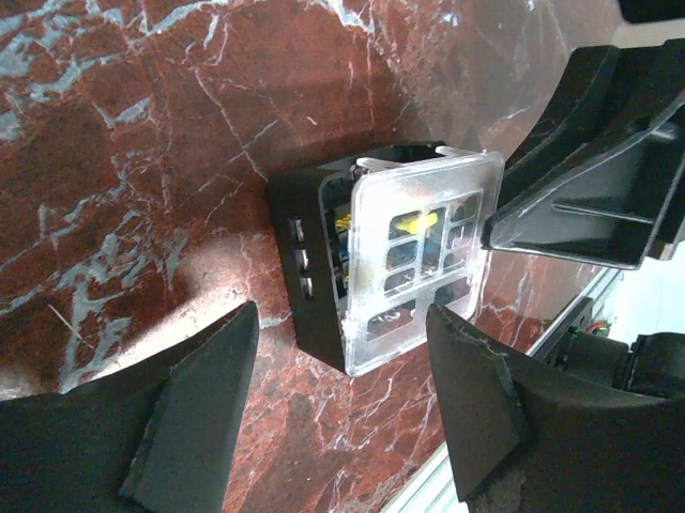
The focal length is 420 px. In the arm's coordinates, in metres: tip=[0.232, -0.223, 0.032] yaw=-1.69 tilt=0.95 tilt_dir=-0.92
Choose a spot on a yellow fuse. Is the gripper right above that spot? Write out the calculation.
Yellow fuse: pixel (417, 223)
Spot straight below the gripper: (262, 282)
Offset right in the image ≈ 0.040 m
Offset up in the image ≈ 0.026 m
Image right, in the arm's axes = (cos(yaw), sin(yaw)) = (cos(-1.69), sin(-1.69)) = (-0.119, -0.993)
Image up, in the arm's axes = (-sin(yaw), cos(yaw)) = (0.993, -0.119)
Move = offset right × image right + offset up × image up = 0.040 × (-0.119, -0.993) + 0.026 × (0.993, -0.119) = (0.021, -0.043) m
Goal = tip + move = (0.232, -0.223) + (0.021, -0.043) = (0.253, -0.266) m
Length of the move = √(0.021² + (-0.043)²) = 0.048 m
Lined up (within 0.02 m)? 0.048 ≥ 0.02, so no
